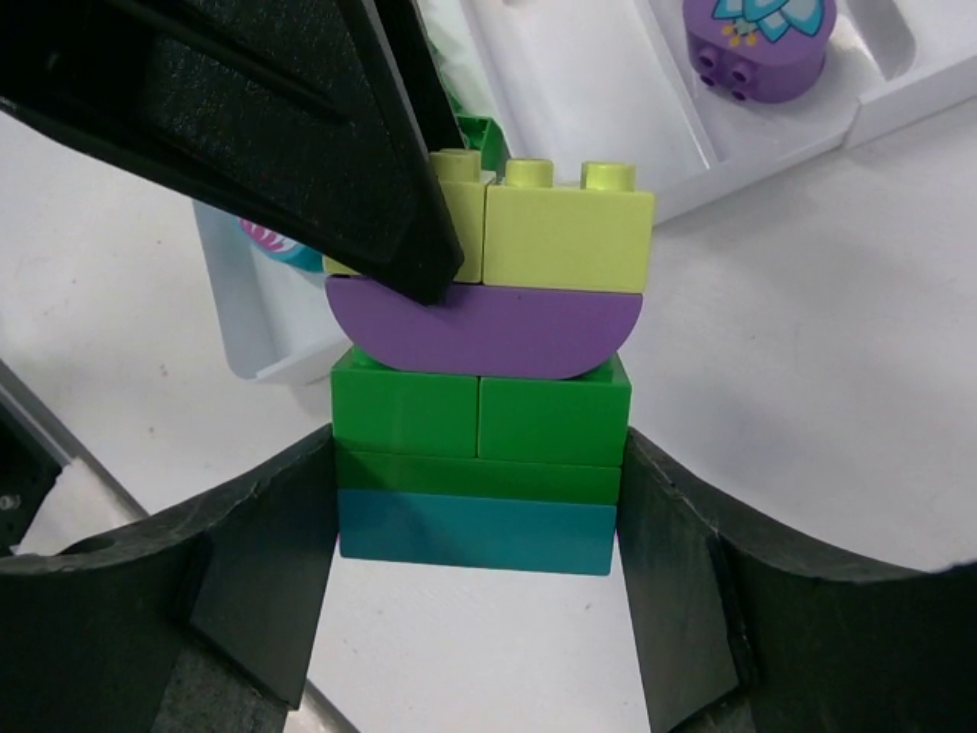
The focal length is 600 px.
**From where this photo was taken, how far away is the yellow-green brick @ x=561, y=237?
[A] 1.207 metres [B] 0.114 metres [C] 0.250 metres [D] 0.549 metres**
B

**Fingertips: closer than 0.04 metres to the green brick @ x=541, y=420?
[A] Yes [B] No**
A

**gripper has to go right for the yellow-green brick @ x=561, y=237?
[A] Yes [B] No**
A

